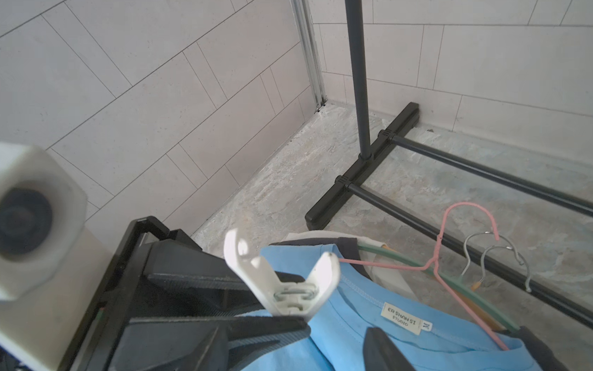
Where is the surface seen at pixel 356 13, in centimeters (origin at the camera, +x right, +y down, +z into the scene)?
(8.1, -21.5, 33.7)

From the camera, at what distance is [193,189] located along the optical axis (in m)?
0.635

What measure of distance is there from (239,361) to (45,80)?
541 millimetres

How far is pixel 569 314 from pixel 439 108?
0.400 m

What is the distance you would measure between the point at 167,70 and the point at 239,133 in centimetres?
21.5

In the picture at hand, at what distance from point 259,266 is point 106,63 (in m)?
0.530

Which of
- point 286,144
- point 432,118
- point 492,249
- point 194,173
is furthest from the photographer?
point 286,144

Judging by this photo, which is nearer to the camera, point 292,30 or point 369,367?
point 369,367

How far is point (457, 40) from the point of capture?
44.8cm

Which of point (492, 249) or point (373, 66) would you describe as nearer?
point (492, 249)

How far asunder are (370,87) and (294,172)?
0.937 ft

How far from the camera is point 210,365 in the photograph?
72 mm

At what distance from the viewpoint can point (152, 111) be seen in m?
0.511

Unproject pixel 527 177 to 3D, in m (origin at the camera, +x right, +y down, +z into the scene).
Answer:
(0.434, -0.012, 0.449)

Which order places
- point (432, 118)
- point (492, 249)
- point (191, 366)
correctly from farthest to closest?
1. point (432, 118)
2. point (492, 249)
3. point (191, 366)

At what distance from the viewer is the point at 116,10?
1.384 feet

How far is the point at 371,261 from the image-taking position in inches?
12.25

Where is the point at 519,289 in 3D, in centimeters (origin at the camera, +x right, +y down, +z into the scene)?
(33.1, 14.5, 34.5)

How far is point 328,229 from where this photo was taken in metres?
0.501

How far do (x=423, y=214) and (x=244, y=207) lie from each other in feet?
1.350

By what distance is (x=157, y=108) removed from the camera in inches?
20.30

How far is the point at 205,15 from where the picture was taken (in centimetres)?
51.1

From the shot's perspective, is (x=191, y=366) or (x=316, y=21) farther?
(x=316, y=21)
